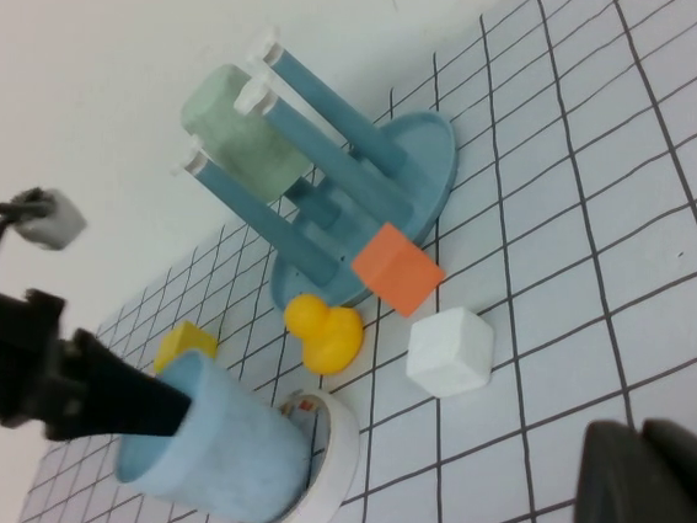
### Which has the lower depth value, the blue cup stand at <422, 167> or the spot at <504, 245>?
spot at <504, 245>

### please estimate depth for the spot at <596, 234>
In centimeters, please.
33.6

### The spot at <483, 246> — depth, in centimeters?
38.8

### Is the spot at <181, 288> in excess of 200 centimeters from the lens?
No.

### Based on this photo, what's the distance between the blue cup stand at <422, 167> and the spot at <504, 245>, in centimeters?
11.0

